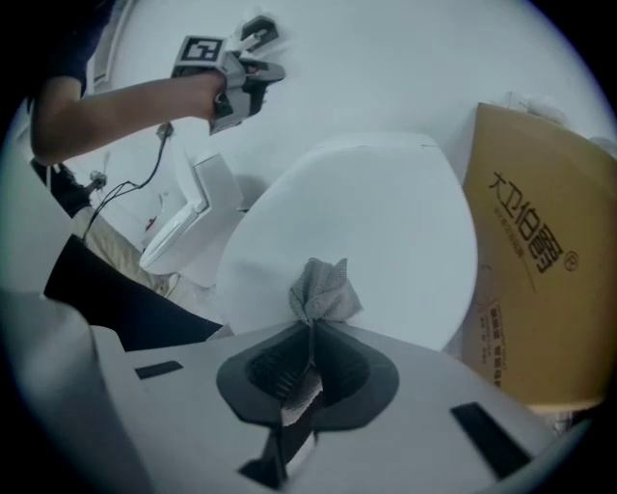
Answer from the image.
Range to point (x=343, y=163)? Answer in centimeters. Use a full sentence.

The distance between the lens and point (x=343, y=163) is 32.8 cm.

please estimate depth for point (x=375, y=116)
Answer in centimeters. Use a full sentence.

The estimated depth of point (x=375, y=116) from the camera is 46.5 cm.

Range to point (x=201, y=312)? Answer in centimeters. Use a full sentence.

Measured from the camera, point (x=201, y=312) is 75.9 cm away.

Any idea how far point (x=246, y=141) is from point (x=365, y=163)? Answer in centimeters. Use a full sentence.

A string stretched from point (x=246, y=141) to point (x=365, y=163) would measure 84.3 cm.

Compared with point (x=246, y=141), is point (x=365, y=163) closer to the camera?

yes

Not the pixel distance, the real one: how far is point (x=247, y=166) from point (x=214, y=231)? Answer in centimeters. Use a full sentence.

distance from point (x=247, y=166) to point (x=214, y=231) is roughly 50.8 cm

